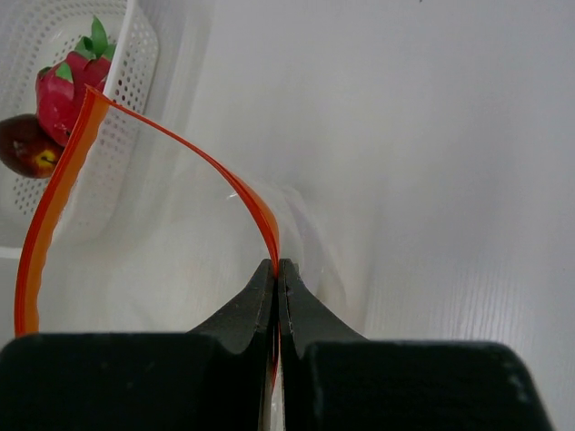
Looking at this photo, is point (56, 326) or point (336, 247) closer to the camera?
point (336, 247)

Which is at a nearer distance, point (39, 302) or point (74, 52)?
point (74, 52)

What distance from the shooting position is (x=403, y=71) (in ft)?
1.246

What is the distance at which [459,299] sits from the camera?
326 mm

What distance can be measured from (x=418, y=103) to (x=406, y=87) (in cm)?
2.3

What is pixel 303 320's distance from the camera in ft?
0.278

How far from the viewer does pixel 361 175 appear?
1.216 ft

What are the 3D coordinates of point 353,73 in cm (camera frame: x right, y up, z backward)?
(7.3, 15.8, -39.4)

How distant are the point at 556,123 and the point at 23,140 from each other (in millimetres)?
568

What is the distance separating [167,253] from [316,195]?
18.5 cm

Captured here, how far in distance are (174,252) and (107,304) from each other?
0.347 ft

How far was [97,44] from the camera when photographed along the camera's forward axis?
437mm

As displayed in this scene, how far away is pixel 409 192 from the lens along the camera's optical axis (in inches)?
13.99

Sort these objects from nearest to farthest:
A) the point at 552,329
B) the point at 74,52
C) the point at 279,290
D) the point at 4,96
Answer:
the point at 279,290 → the point at 552,329 → the point at 74,52 → the point at 4,96

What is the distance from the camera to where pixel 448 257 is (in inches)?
13.20

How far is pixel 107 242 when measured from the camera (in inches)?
17.04

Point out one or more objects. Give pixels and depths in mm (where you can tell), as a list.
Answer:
- white perforated basket [142, 61]: 426 mm
- red toy fruit [63, 87]: 368 mm
- maroon toy fruit [22, 147]: 412 mm
- orange-red zip strip [59, 188]

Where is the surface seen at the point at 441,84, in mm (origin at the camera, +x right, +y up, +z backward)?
(160, 135, -366)
